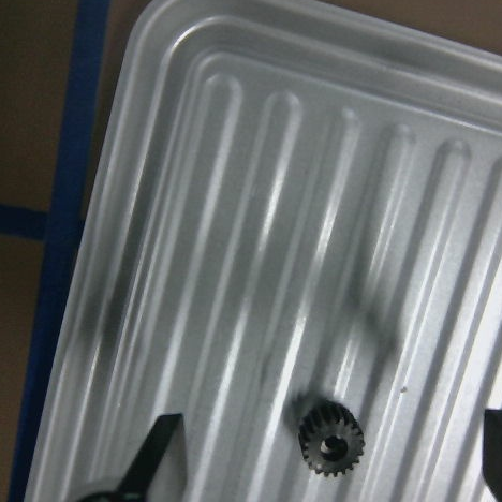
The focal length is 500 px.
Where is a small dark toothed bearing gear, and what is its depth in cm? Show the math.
Position in the image: (330, 437)
Endpoints: (303, 455), (357, 424)
Apparent span = √((357 - 303)² + (455 - 424)²) = 62 px
Real span ≈ 2.1 cm
Distance = focal length · real span / apparent span = 500 · 2.1 / 62 = 16.9 cm
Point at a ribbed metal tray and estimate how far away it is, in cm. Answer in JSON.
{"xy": [359, 211], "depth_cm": 17.3}
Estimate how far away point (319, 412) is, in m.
0.174
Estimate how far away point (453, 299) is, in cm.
17.8
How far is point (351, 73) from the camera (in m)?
0.167
